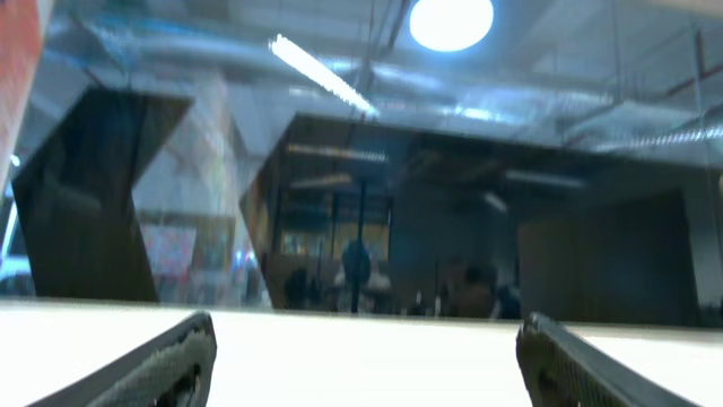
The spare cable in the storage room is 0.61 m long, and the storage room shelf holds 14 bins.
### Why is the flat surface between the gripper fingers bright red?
It isn't red; the surface between the fingers is white.

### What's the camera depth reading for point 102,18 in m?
Somewhere near 0.658 meters.

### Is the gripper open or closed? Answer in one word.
Open

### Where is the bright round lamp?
Overhead, near the ceiling

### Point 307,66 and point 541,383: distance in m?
Straight line: 0.736 meters.

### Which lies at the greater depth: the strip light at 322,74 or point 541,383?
It's the strip light at 322,74.

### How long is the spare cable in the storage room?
0.61 m

